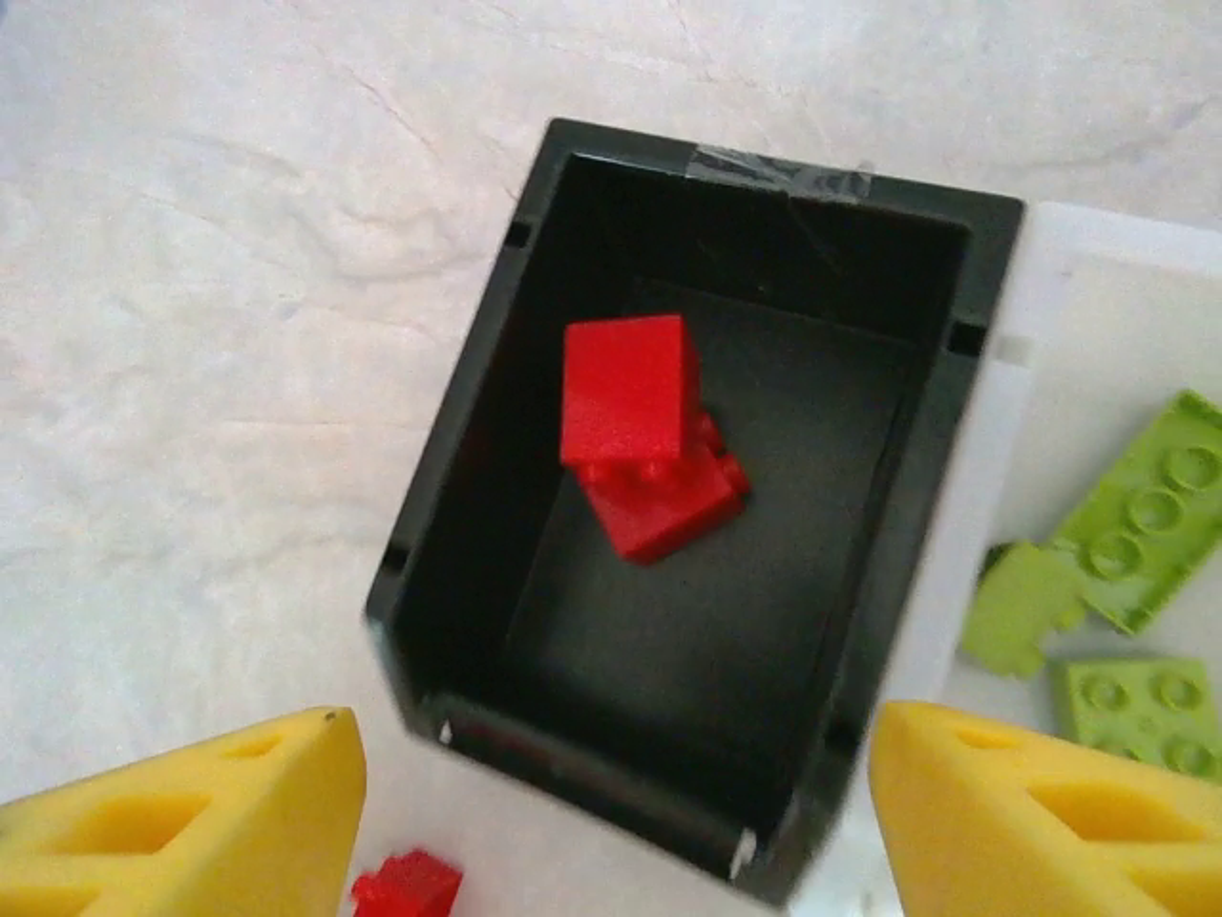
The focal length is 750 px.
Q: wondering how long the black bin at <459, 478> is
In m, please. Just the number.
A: 0.180
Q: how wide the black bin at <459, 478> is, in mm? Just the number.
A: 120
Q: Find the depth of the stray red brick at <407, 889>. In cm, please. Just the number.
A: 23.1
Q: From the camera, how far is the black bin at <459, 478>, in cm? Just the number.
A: 19.8
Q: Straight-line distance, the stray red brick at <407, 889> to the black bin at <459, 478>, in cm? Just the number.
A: 13.4
